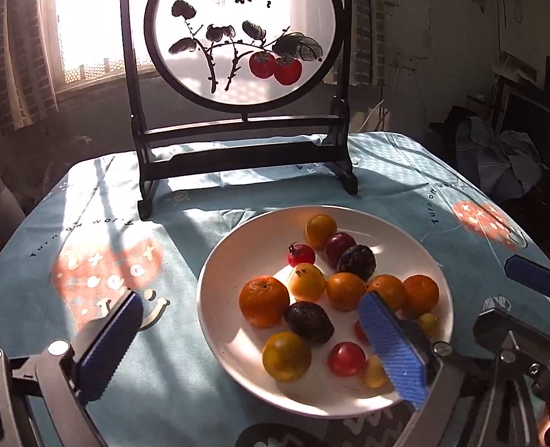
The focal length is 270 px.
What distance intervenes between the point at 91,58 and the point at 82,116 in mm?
242

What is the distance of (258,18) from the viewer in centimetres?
31.1

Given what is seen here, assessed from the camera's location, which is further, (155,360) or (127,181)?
(127,181)

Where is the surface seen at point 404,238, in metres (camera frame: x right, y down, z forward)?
(0.162, 0.020, 0.308)

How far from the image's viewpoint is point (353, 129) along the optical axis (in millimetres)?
1096

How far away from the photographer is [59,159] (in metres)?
0.76

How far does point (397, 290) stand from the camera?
0.23 meters

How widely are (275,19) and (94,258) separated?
423mm

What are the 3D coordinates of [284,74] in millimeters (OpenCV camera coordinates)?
(19, -228, 369)

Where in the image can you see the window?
[93,26]

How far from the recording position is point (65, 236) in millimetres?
312

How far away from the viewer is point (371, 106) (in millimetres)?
1051

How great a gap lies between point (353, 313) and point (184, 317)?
170 mm

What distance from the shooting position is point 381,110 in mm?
1072

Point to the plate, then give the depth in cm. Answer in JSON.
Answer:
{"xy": [233, 288], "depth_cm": 27.1}

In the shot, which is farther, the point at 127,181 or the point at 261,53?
the point at 127,181

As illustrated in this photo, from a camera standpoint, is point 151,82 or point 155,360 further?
point 151,82

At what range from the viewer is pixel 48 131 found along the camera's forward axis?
78.8cm

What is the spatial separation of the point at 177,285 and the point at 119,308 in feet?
0.65
